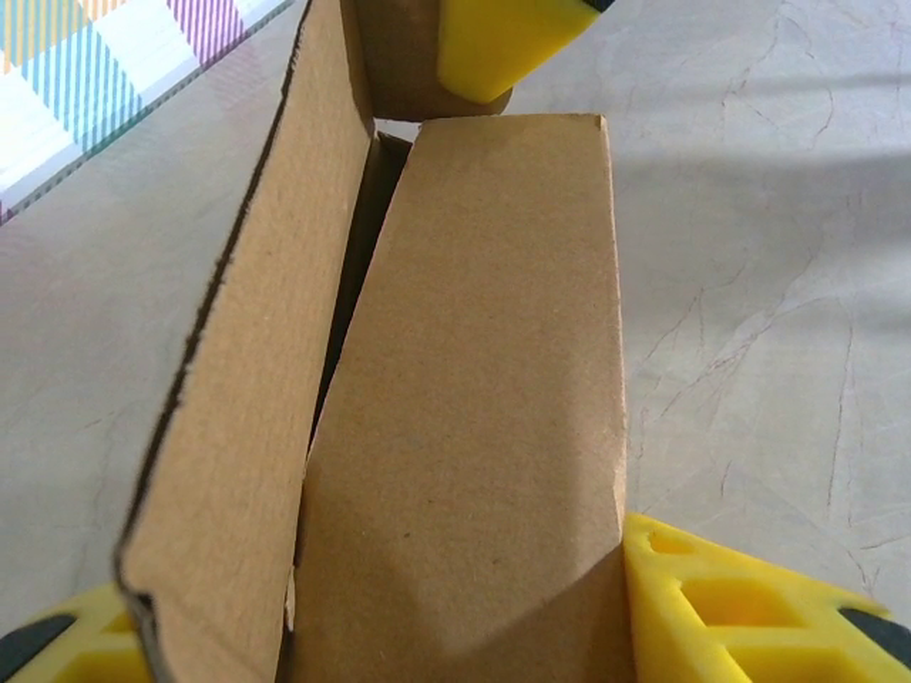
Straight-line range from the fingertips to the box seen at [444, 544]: 20 millimeters.
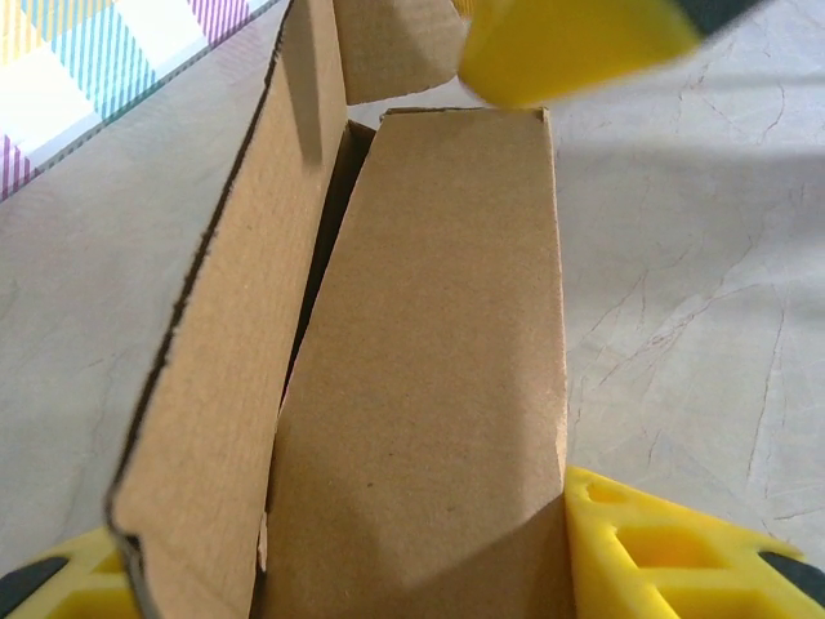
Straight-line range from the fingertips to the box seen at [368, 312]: 36 millimeters.
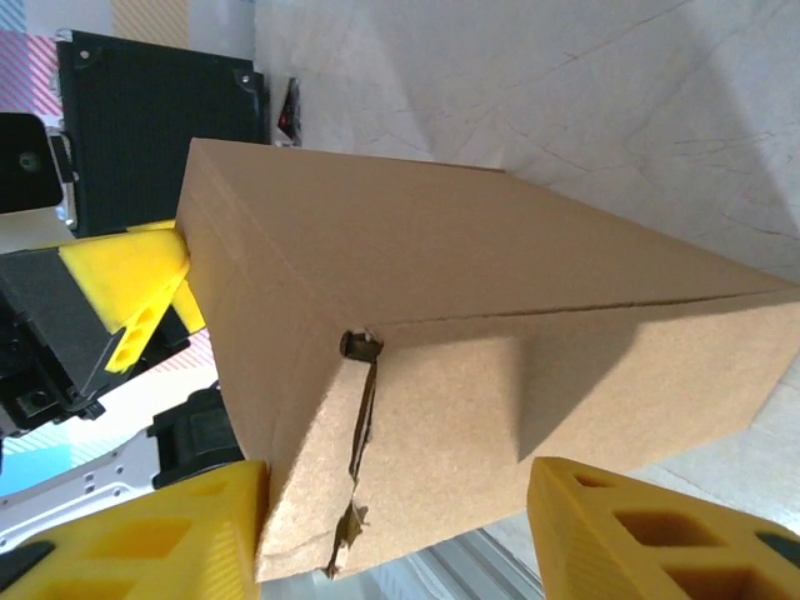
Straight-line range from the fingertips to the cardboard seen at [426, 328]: 35 millimeters.
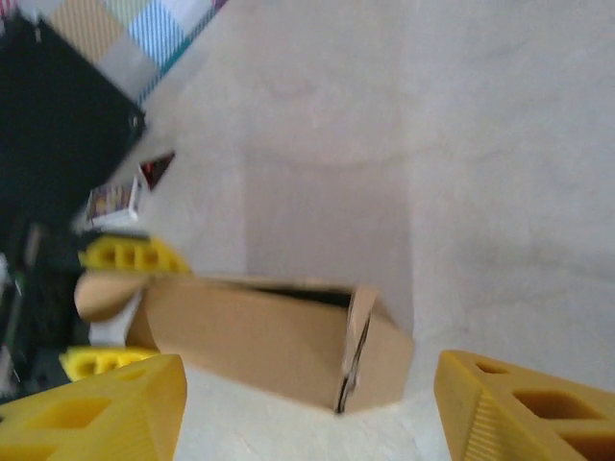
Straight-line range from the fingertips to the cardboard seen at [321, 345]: 92 millimeters.
